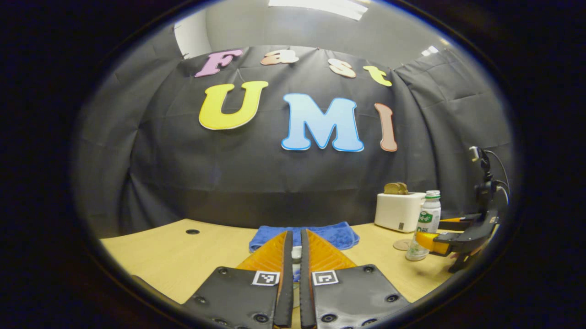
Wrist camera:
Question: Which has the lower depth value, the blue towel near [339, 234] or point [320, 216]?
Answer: The blue towel near [339, 234]

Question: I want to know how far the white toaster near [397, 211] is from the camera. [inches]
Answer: Around 17.0 in

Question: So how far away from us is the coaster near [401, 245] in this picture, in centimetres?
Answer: Around 30.1 cm

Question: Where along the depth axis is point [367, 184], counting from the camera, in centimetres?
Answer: Around 59.1 cm

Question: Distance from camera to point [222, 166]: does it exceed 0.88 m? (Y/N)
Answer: N

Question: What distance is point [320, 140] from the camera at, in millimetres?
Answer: Around 606 mm

